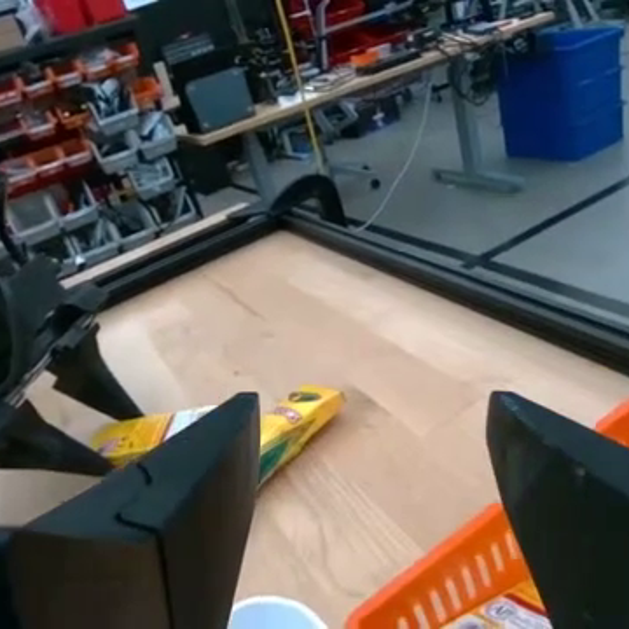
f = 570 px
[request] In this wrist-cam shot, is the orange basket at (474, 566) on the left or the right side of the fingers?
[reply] Right
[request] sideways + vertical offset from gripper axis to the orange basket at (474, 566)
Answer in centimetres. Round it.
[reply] Right: 4 centimetres / down: 9 centimetres
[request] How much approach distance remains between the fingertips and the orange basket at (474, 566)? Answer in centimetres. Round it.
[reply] 6 centimetres
